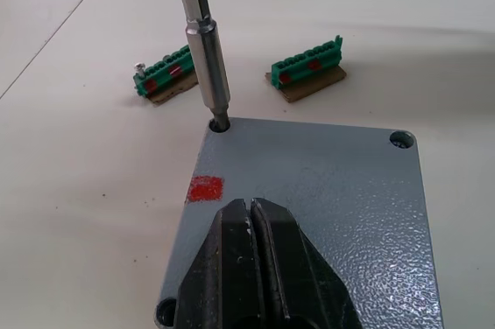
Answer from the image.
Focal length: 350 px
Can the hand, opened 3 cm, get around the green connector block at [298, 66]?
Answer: yes
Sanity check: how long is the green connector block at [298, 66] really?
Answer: 4.7 cm
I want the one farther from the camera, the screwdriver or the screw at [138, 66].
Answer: the screw
